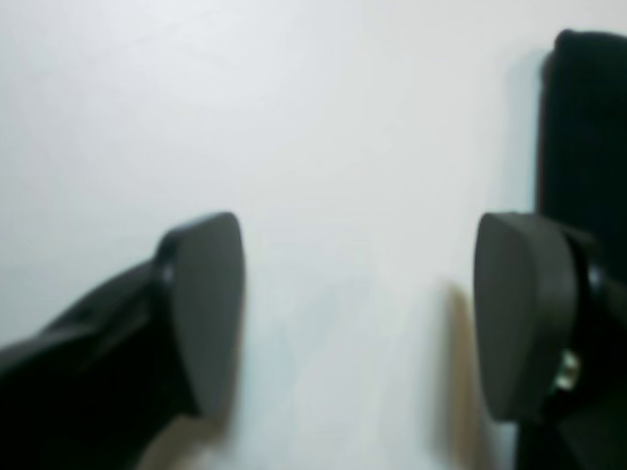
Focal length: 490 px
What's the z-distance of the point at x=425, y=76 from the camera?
Its depth is about 14 centimetres.
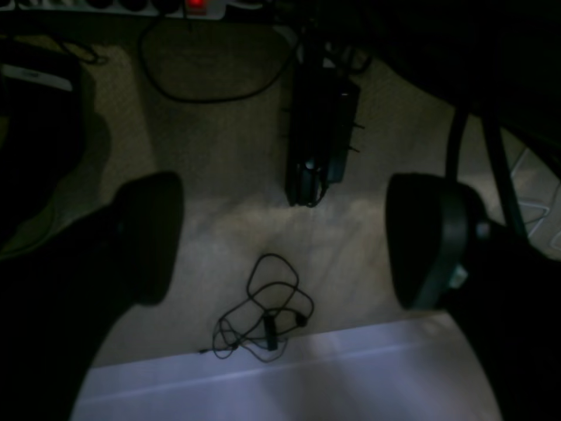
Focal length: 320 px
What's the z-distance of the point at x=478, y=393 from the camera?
Its depth is about 102 centimetres.
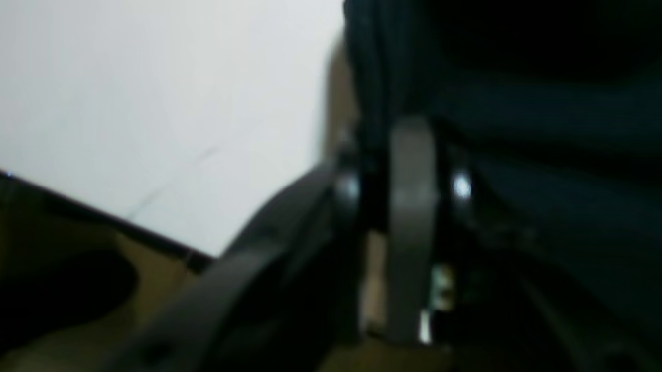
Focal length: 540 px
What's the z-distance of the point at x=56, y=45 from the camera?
Its depth is about 16 centimetres.
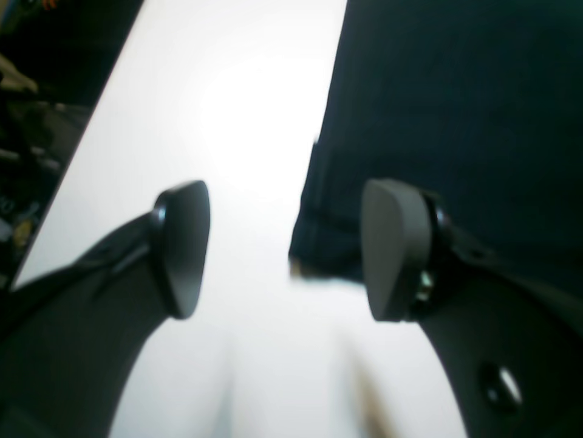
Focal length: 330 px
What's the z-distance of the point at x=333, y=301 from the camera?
Its depth is about 22 centimetres.
